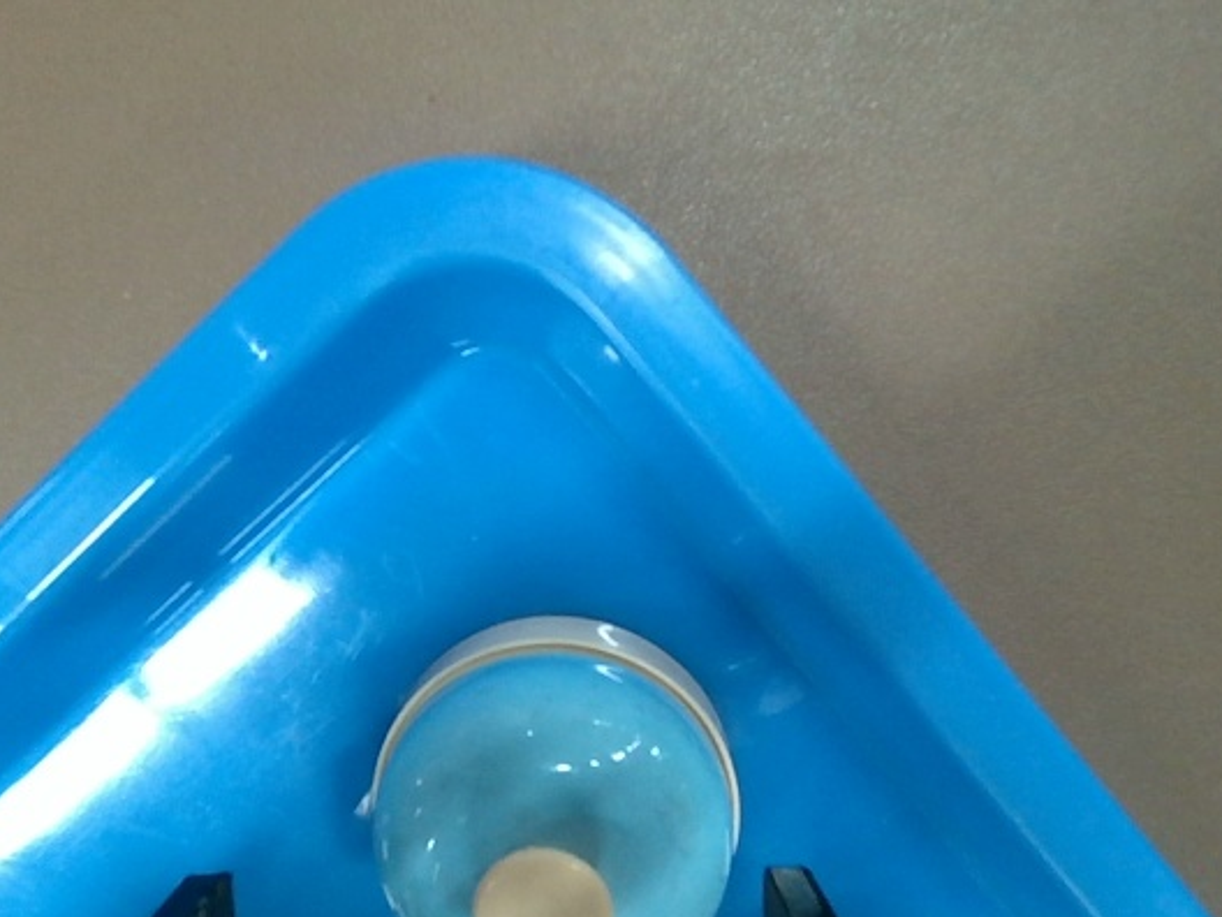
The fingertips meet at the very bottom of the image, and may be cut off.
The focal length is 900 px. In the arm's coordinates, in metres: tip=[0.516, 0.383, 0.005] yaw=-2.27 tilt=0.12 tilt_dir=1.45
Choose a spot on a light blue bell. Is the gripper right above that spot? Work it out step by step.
Light blue bell: pixel (554, 839)
Spot straight below the gripper: (499, 885)
Offset right in the image ~ 0.013 m
Offset up in the image ~ 0.025 m
Image right, in the arm's axes = (cos(yaw), sin(yaw)) = (cos(-2.27), sin(-2.27)) = (-0.644, -0.765)
Image up, in the arm's axes = (-sin(yaw), cos(yaw)) = (0.765, -0.644)
Move = offset right * image right + offset up * image up = 0.013 * (-0.644, -0.765) + 0.025 * (0.765, -0.644) = (0.011, -0.026) m
Target = tip + move = (0.516, 0.383) + (0.011, -0.026) = (0.527, 0.357) m
Length of the move = sqrt(0.011**2 + (-0.026)**2) = 0.028 m
Lined up (within 0.02 m)? 0.028 >= 0.02, so no
